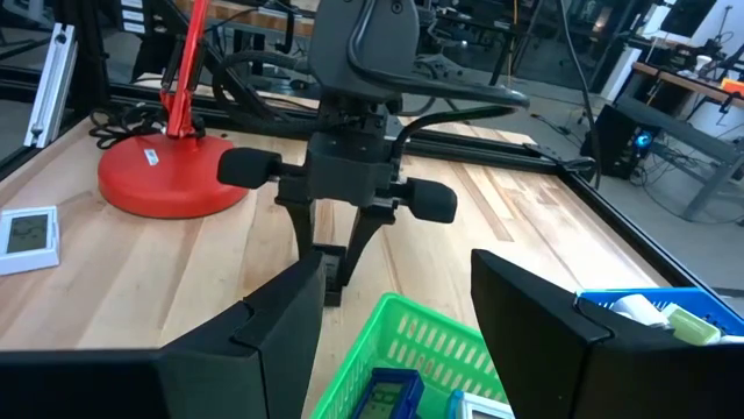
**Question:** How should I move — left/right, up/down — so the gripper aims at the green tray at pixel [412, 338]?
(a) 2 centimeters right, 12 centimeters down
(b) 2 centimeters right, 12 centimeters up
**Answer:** a

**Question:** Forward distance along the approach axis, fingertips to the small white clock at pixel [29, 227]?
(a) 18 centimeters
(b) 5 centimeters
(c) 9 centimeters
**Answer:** a

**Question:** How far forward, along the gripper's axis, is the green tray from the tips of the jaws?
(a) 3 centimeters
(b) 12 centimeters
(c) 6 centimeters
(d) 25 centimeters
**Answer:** b

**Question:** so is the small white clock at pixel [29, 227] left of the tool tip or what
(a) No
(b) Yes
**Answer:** b

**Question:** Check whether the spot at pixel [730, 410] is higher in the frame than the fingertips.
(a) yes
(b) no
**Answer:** b

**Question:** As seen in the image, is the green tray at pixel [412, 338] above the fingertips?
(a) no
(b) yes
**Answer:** a

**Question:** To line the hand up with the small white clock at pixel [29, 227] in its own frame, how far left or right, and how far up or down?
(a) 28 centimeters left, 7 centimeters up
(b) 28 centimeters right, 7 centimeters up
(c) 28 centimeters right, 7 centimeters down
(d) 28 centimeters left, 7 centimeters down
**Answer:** d

